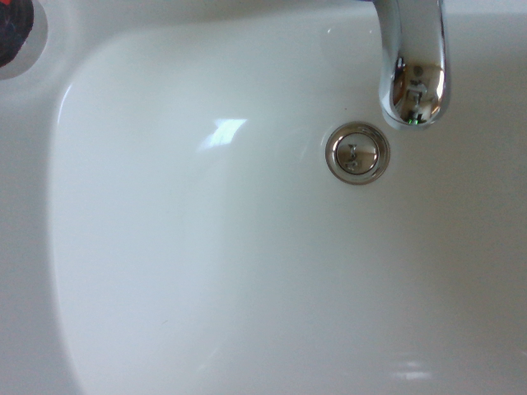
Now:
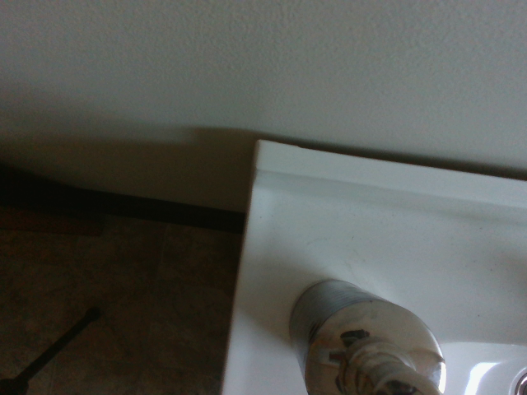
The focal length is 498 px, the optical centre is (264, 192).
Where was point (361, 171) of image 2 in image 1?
out of view
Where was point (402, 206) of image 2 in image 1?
out of view
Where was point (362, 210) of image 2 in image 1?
out of view
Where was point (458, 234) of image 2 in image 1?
out of view
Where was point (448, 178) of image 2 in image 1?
out of view
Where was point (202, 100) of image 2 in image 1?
out of view
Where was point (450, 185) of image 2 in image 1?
out of view
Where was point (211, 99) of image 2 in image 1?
out of view
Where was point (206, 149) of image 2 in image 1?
out of view
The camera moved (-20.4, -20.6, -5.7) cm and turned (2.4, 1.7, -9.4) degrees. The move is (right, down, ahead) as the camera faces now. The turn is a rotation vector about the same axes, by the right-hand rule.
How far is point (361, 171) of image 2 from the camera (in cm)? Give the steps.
In image 1: out of view, so can't triangulate
Depth by eye ≈ 34.3 cm
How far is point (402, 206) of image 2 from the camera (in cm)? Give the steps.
In image 1: out of view, so can't triangulate
Depth by eye ≈ 38.8 cm
